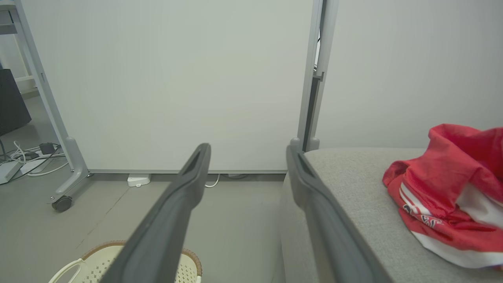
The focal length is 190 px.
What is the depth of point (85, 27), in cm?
61.1
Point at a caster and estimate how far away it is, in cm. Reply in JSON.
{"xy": [61, 204], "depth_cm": 72.9}
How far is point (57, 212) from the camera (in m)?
0.729
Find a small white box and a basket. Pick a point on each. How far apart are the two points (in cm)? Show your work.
Small white box: pixel (138, 180), depth ≈ 88.1 cm
Basket: pixel (95, 261), depth ≈ 44.2 cm
Offset in the image plane ≈ 17.8 cm
Depth offset = 88.1 − 44.2 = 43.9 cm
Total distance = √(offset in the image plane² + depth offset²) = √(17.8² + 43.9²) = 47.4 cm
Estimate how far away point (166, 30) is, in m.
0.620
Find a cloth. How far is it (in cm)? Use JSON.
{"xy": [444, 185], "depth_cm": 23.5}
